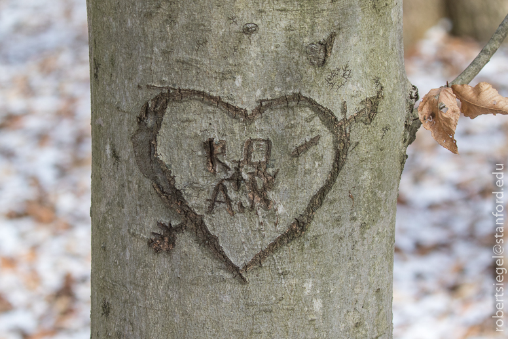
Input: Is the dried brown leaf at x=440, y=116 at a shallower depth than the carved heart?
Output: no
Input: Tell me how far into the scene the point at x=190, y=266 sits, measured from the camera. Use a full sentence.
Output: The point at x=190, y=266 has a depth from the camera of 26.1 in.
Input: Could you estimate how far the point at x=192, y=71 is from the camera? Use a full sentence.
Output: The depth of the point at x=192, y=71 is 25.1 in.
